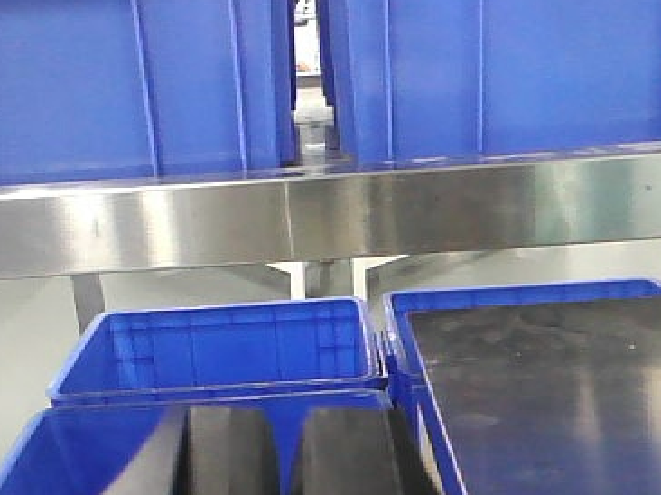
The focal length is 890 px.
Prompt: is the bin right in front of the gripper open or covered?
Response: It's open at the top.

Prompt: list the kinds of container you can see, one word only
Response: bins

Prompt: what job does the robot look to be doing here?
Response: probably handling or sorting bins

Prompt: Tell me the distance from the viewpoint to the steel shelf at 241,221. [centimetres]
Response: Around 61.1cm

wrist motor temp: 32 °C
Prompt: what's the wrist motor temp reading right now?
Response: 32 °C

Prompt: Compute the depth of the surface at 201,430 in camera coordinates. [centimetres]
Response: Around 11.1cm

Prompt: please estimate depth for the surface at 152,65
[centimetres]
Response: Around 62.6cm

